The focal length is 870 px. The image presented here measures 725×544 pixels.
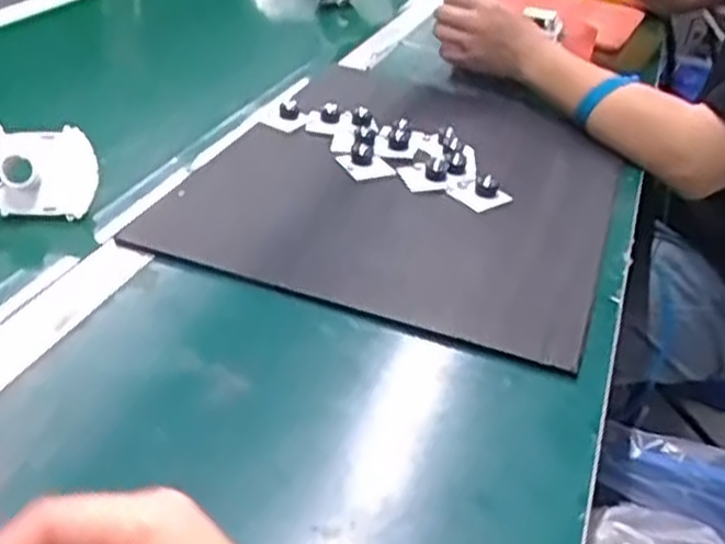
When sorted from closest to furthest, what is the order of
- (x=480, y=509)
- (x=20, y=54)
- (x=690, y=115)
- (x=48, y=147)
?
(x=480, y=509), (x=48, y=147), (x=690, y=115), (x=20, y=54)

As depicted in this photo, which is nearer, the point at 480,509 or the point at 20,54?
the point at 480,509

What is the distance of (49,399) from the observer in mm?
512

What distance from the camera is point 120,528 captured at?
0.908 ft

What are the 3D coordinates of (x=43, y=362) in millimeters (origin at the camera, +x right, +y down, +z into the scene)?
(-197, 56, 536)

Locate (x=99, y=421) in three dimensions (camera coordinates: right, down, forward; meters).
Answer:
(-0.153, 0.087, 0.506)

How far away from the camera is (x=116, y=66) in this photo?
1.781 m

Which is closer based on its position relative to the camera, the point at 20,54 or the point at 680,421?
the point at 680,421

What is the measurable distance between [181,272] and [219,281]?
0.030m

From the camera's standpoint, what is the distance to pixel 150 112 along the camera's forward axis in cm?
191.2

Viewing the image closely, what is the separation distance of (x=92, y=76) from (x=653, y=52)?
1.113 m

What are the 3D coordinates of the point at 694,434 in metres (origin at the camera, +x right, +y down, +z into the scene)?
(0.590, 0.289, 1.535)

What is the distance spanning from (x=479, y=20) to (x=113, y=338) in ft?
1.883

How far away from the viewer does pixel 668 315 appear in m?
1.003

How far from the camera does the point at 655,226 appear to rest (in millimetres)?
1014

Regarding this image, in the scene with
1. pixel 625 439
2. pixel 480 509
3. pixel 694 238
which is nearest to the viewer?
pixel 480 509

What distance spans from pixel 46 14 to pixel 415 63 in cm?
91.2

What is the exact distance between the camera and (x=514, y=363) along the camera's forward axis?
23.51 inches

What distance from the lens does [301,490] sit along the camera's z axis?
19.04 inches

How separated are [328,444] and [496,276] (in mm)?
283

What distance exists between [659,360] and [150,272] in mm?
642

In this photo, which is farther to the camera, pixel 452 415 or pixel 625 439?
pixel 625 439

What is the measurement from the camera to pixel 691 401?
5.126 feet
